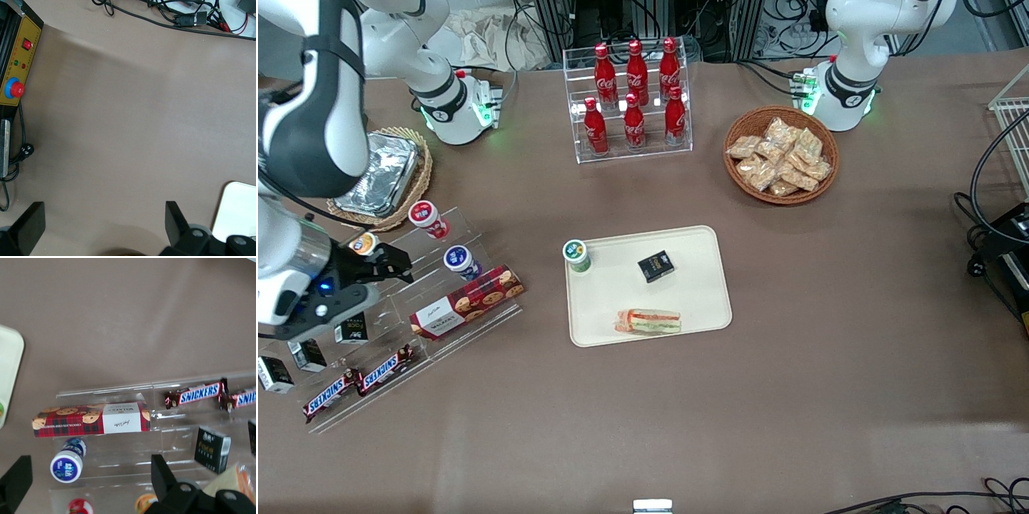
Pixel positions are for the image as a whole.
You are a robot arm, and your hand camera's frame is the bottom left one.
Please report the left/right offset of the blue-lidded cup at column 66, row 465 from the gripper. 6.1 centimetres left
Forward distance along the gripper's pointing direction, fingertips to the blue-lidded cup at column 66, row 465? 19.0 centimetres
